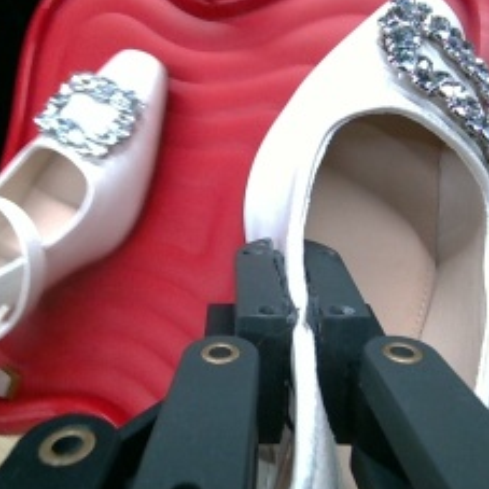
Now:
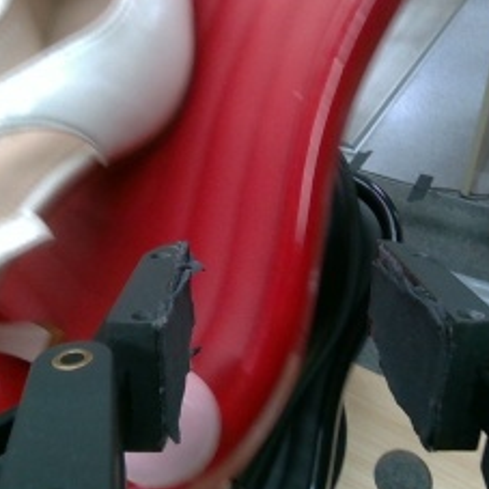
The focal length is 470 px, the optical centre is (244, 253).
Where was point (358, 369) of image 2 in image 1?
hidden
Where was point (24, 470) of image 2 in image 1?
on the gripper
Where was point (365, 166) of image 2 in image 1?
hidden
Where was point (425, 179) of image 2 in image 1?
hidden
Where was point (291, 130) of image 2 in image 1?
hidden
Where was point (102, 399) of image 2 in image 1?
on the gripper
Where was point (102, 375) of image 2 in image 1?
on the gripper
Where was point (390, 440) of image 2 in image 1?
hidden
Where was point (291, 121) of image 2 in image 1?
hidden
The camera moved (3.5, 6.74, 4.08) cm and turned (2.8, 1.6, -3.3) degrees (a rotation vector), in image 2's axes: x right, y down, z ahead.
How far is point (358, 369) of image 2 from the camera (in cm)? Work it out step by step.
In image 1: hidden, so can't triangulate
Estimated depth: about 49.4 cm
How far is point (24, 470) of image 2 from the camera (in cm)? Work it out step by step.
In image 1: it moves with the camera, so can't triangulate
Estimated depth: about 5.0 cm
